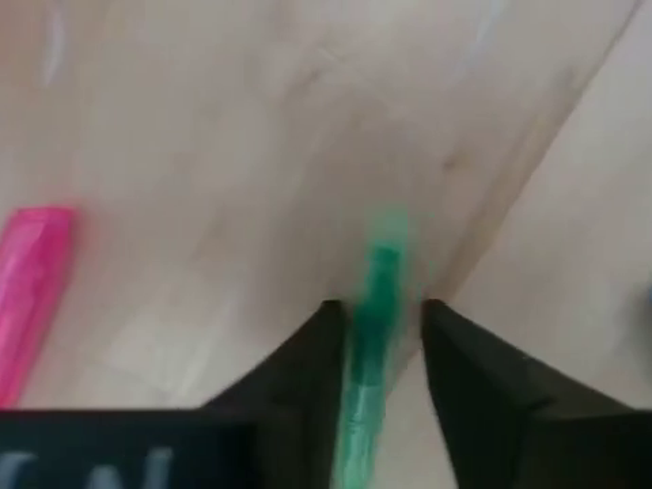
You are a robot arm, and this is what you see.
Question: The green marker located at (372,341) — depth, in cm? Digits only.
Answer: 9.9

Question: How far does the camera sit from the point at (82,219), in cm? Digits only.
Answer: 9.3

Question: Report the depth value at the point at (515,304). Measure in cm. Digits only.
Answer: 9.9

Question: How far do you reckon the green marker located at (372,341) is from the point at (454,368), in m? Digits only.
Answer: 0.022

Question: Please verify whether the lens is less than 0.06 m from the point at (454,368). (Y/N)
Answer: N.

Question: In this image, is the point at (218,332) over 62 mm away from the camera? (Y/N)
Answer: Y.

